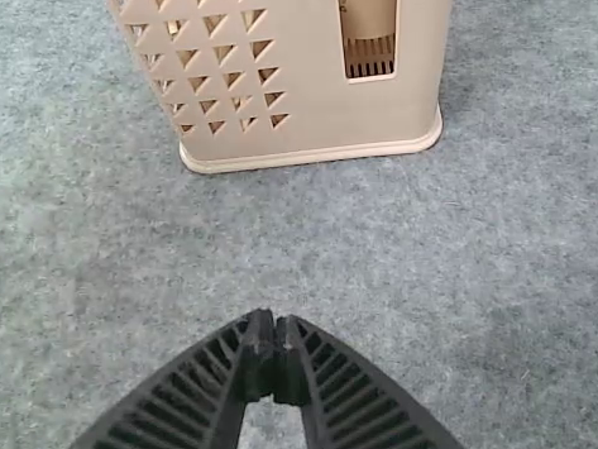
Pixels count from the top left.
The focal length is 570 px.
1. Is pixel column 240, row 267 located more distant from the camera compared to pixel column 551, row 393?
(A) Yes
(B) No
A
2. How far away from the viewer does the smooth beige perforated plastic basket at column 285, row 72 sit?
(A) 78.1 centimetres
(B) 25.4 centimetres
(C) 44.6 centimetres
B
3. For my depth test, please say which of pixel column 390, row 60 and pixel column 177, row 171 is the farther object.
(A) pixel column 390, row 60
(B) pixel column 177, row 171
B
4. Tell me the distance between the camera and pixel column 153, row 6.
(A) 22.5 centimetres
(B) 40.1 centimetres
(C) 7.1 centimetres
(D) 12.7 centimetres
A
5. what is distance between the smooth beige perforated plastic basket at column 285, row 72 and pixel column 139, row 25
(A) 3.0 centimetres
(B) 6.2 centimetres
B
6. distance from camera to pixel column 400, row 267?
(A) 50.6 centimetres
(B) 7.7 centimetres
(C) 27.0 centimetres
(D) 14.4 centimetres
C
7. i need the depth for pixel column 139, row 25
(A) 5.3 centimetres
(B) 8.7 centimetres
(C) 14.3 centimetres
(D) 23.5 centimetres
D
